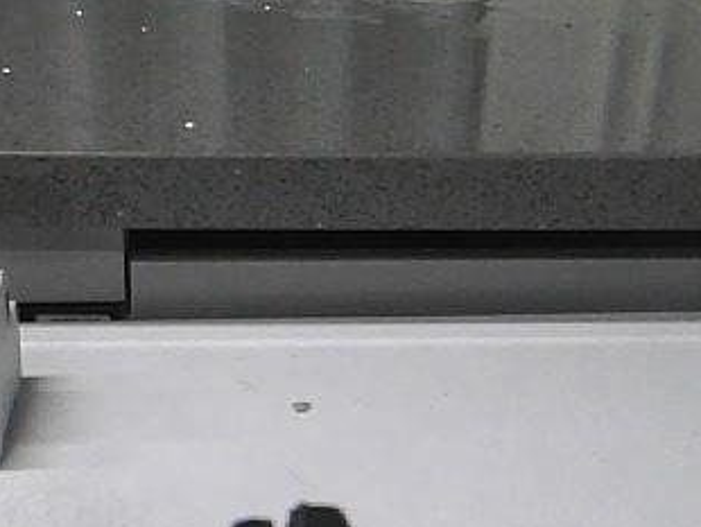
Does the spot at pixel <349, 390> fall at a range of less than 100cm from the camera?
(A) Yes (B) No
A
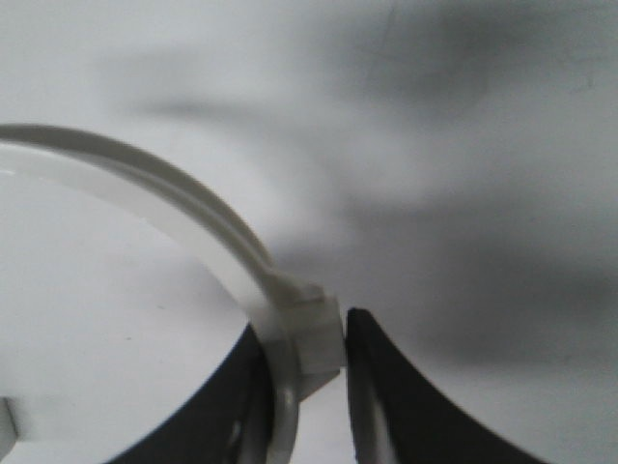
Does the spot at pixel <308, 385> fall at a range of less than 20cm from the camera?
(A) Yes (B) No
A
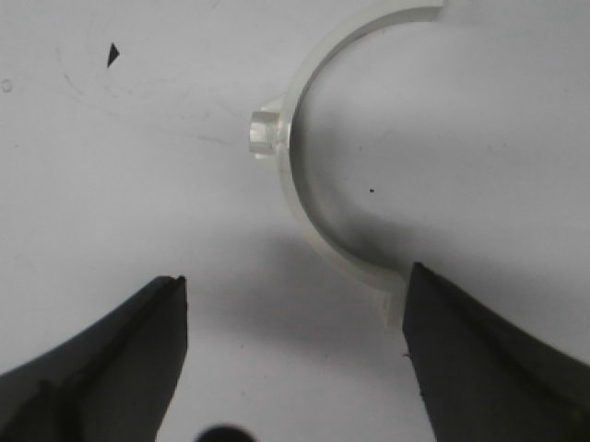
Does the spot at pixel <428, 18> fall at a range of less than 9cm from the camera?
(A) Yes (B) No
B
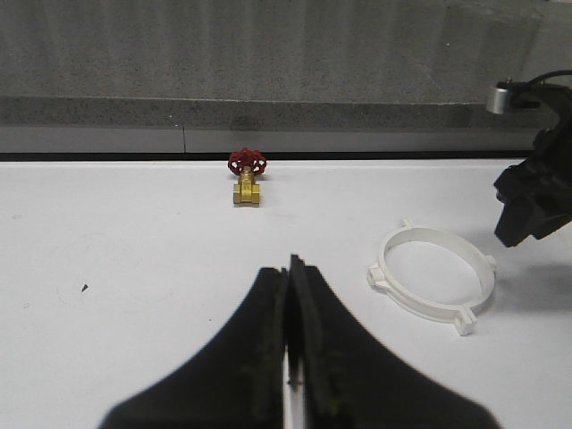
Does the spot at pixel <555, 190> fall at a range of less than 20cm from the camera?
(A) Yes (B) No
B
